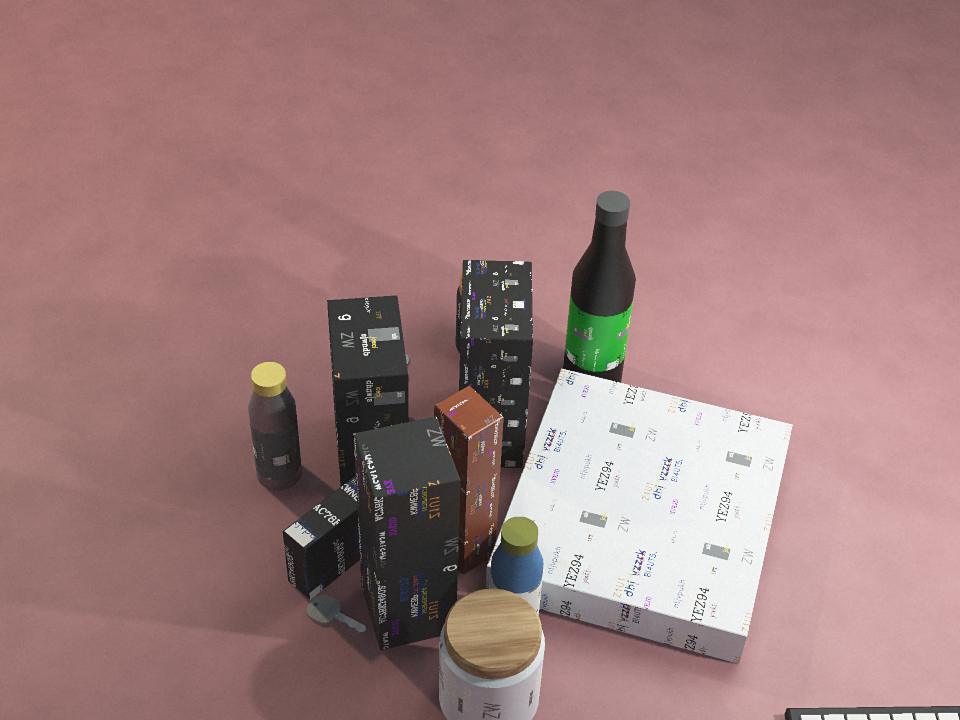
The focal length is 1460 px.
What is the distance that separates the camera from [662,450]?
135.7 centimetres

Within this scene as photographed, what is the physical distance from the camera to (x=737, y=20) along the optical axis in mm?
1936

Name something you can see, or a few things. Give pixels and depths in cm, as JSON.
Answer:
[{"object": "bottle", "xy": [602, 295], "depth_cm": 135.7}]

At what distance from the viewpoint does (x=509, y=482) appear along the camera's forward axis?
138.1 centimetres

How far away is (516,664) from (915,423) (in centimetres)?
54.6

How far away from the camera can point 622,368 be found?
1.454 meters

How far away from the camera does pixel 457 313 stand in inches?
57.36

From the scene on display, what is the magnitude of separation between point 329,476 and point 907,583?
53.8cm

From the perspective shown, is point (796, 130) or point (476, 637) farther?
point (796, 130)

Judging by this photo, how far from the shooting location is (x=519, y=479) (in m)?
1.384

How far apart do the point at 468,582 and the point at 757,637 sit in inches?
10.12

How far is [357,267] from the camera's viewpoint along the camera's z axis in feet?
5.190

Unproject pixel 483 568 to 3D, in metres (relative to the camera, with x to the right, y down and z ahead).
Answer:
(0.003, 0.187, 1.312)

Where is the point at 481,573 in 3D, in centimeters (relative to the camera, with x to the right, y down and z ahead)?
(0.1, 19.1, 130.8)

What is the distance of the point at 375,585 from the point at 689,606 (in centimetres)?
26.8

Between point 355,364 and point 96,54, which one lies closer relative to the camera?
point 355,364

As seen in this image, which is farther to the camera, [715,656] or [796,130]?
[796,130]

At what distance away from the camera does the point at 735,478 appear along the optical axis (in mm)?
1336
